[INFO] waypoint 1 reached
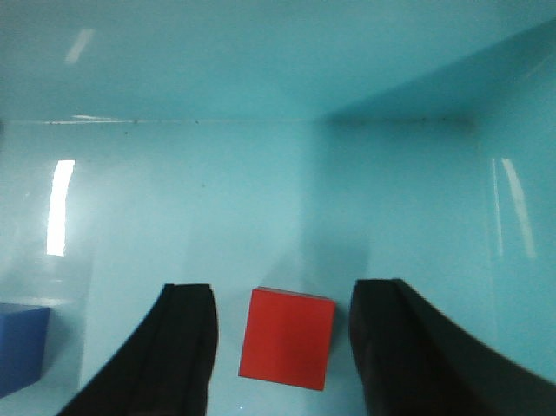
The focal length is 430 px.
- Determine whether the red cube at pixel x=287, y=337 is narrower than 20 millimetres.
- Nope.
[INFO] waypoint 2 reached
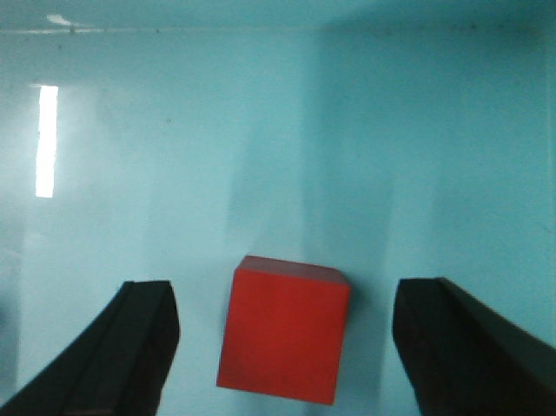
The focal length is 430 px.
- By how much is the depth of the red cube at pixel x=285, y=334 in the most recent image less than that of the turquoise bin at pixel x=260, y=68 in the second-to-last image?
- 25 millimetres.
